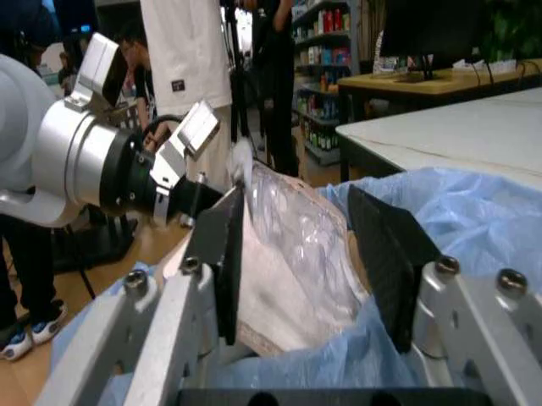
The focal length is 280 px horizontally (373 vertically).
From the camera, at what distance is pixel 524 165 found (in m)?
0.354

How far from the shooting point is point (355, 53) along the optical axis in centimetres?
260.6

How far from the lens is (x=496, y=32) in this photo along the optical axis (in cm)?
191.7

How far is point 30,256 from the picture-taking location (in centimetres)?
140.7

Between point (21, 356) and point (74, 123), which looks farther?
point (21, 356)

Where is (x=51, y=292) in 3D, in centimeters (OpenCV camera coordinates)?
(-124.1, 37.1, 153.3)

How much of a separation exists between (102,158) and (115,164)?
0.011m

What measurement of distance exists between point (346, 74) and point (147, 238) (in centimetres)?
223.5

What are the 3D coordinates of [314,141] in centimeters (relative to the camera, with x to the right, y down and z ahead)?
(54.1, -57.0, 325.8)

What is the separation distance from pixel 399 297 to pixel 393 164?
37.6 centimetres

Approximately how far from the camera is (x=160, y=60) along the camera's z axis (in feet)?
3.331

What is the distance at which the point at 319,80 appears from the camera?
3161 mm

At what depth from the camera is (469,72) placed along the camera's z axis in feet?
4.365

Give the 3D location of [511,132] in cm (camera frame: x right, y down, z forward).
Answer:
(41.5, -9.4, 46.4)

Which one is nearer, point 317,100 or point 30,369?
point 30,369

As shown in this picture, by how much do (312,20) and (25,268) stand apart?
310.6cm

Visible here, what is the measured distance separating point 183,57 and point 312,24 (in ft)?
8.700

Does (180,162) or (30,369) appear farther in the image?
(30,369)

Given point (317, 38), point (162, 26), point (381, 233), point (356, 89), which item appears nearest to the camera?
point (381, 233)

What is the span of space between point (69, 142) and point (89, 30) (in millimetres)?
2115

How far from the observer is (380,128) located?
61.4cm

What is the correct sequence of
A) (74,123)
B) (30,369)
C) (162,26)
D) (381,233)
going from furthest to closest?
1. (30,369)
2. (162,26)
3. (74,123)
4. (381,233)

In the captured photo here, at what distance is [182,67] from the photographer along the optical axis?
3.318 ft
